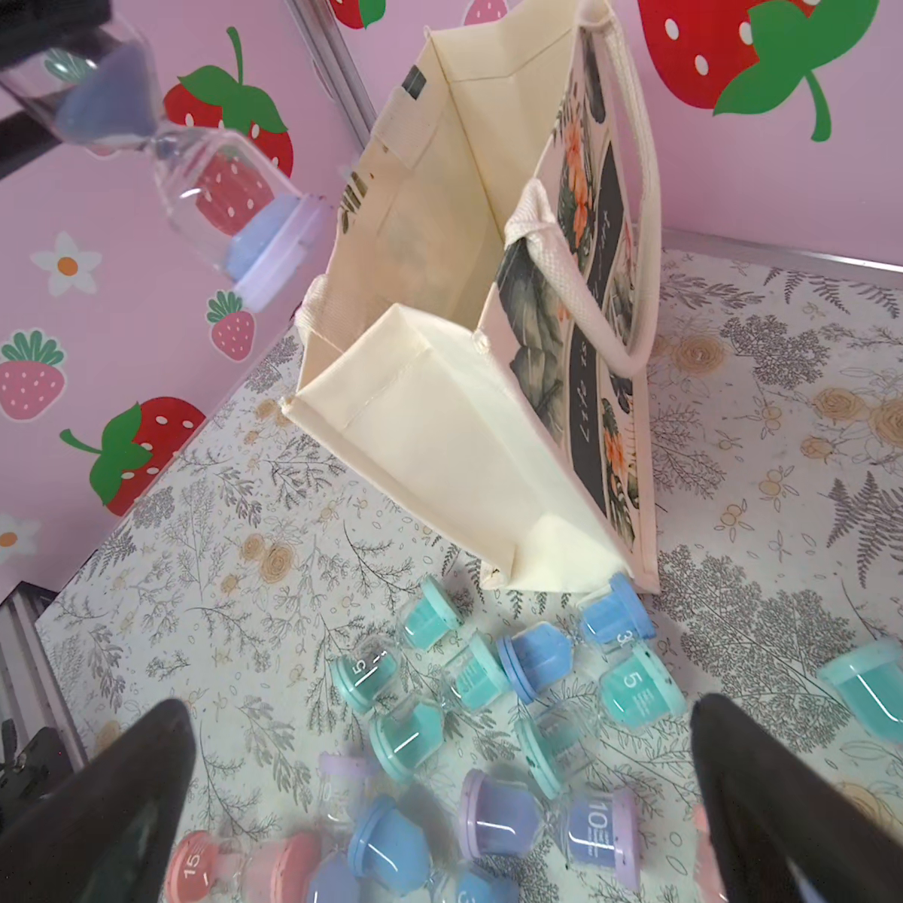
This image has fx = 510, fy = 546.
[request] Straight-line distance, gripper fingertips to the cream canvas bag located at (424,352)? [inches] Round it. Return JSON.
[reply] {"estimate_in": 6}
